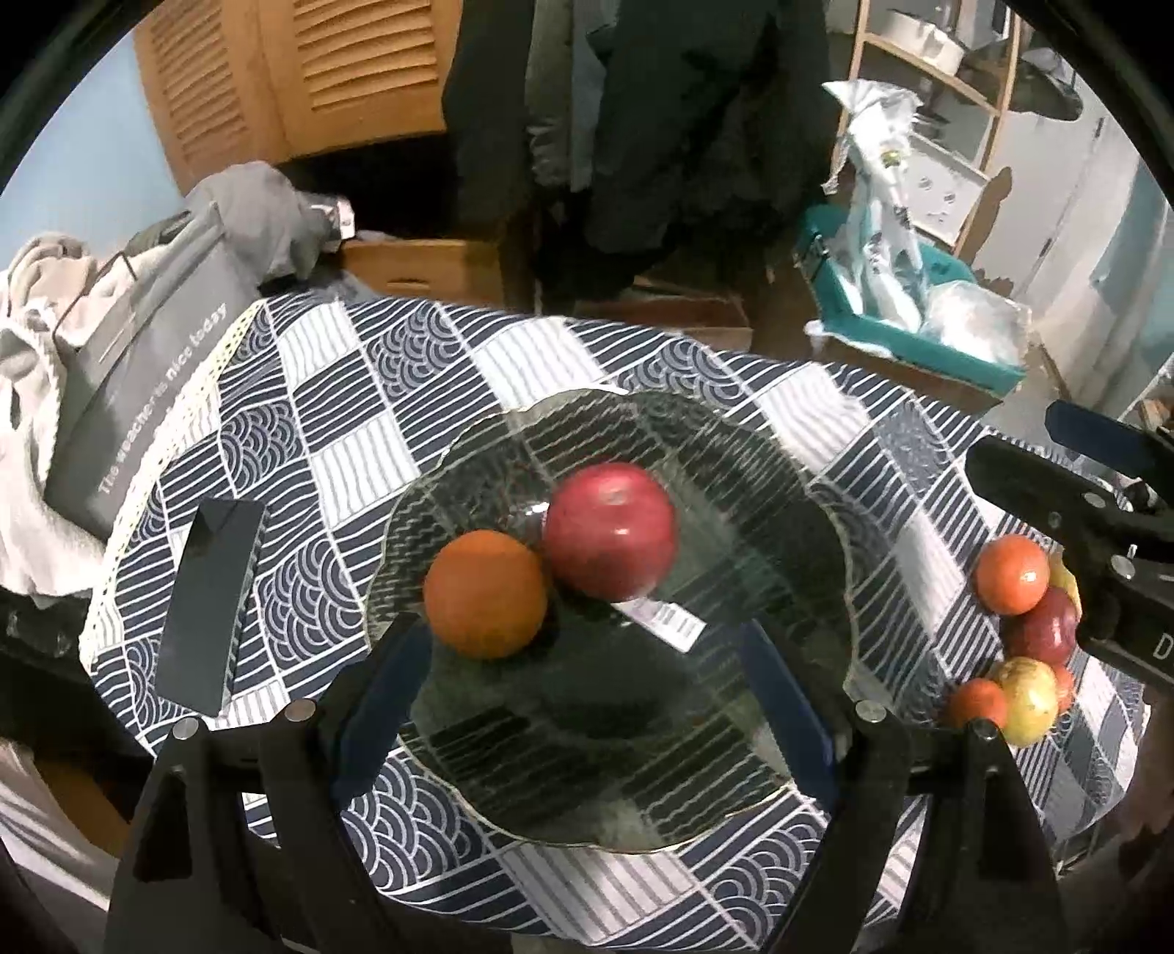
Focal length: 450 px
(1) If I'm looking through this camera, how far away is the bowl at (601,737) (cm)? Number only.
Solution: 21.5
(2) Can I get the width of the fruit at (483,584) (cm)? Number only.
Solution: 6.2
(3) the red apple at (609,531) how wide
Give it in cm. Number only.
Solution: 6.7
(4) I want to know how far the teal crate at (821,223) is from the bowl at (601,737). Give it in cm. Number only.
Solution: 65.6
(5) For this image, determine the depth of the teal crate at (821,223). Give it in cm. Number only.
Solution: 47.9
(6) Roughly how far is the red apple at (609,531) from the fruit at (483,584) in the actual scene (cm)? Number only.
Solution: 6.6
